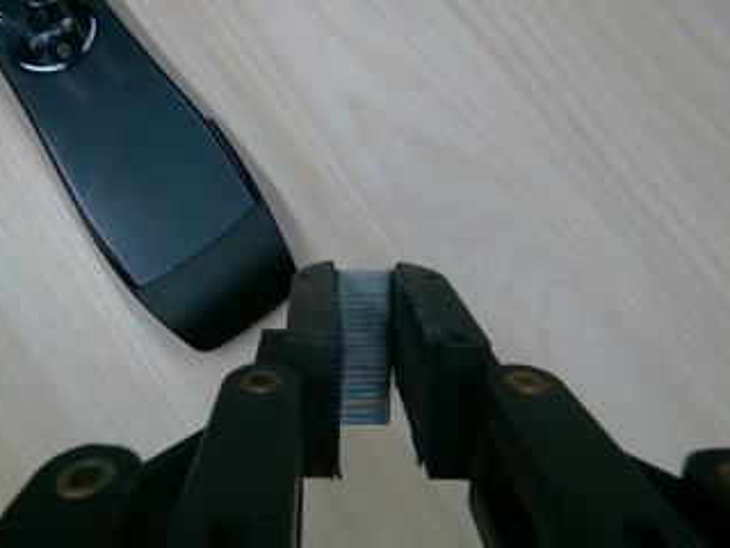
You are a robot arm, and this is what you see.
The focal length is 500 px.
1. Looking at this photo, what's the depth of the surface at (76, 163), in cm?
about 14.4 centimetres
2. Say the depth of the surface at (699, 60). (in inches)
about 7.2 inches
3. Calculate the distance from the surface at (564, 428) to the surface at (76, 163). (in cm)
about 14.8 centimetres
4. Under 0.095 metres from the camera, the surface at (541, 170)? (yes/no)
no
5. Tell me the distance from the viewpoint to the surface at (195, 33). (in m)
about 0.168 metres
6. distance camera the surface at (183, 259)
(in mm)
about 140 millimetres
